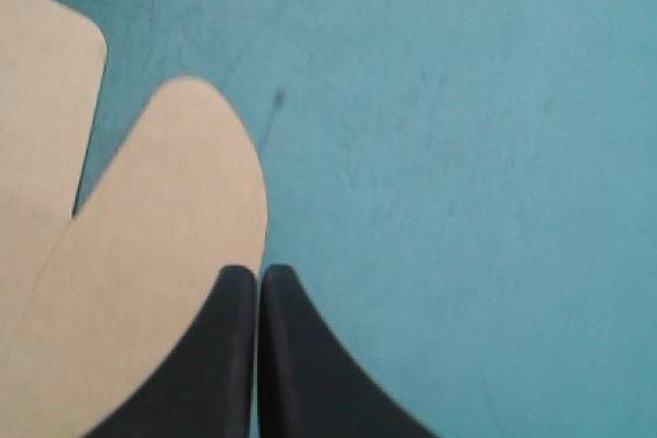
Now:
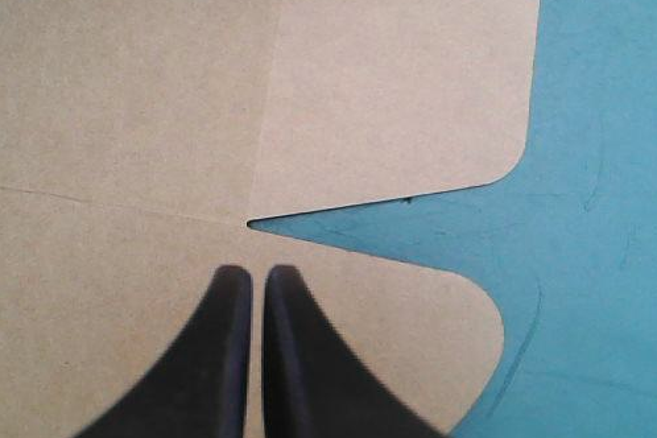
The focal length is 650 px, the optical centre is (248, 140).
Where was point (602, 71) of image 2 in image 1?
hidden
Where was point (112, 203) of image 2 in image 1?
out of view
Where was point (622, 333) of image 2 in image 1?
out of view
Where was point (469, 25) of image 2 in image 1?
hidden
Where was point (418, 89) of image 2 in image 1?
hidden
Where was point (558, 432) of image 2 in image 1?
out of view
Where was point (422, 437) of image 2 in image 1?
on the gripper
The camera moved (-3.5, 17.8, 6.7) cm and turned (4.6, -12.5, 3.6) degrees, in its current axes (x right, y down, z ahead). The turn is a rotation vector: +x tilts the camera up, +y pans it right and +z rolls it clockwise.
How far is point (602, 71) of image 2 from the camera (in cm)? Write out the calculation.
In image 1: hidden, so can't triangulate
Estimated depth ≈ 24.6 cm
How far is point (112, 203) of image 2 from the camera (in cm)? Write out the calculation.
In image 1: out of view, so can't triangulate
Estimated depth ≈ 25.8 cm
